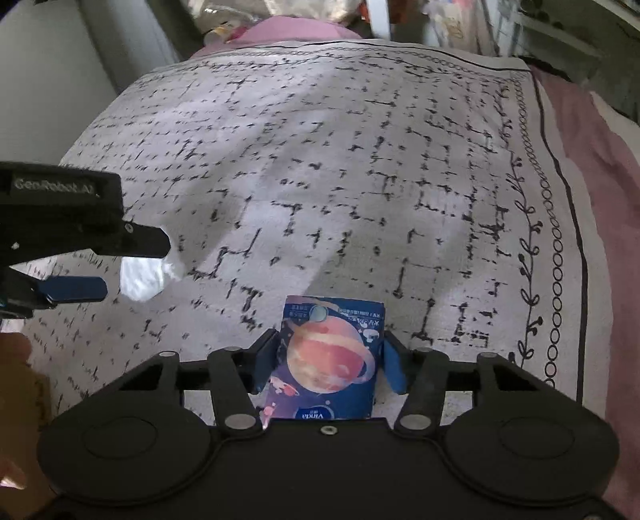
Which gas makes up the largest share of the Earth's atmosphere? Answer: Nitrogen
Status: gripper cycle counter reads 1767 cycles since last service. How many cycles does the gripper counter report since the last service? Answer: The gripper counter reports 1767 cycles since the last service.
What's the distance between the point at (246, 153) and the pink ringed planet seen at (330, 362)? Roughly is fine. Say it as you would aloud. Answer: twenty-one centimetres
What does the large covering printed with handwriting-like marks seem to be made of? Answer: The covering seems to be made of woven fabric.
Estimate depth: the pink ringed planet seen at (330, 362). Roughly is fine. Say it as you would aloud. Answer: twelve centimetres
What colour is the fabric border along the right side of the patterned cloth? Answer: The fabric border along the right side is pink.
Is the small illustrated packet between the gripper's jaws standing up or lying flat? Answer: The small illustrated packet appears to be standing upright.
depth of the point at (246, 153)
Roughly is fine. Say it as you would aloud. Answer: twenty-five centimetres
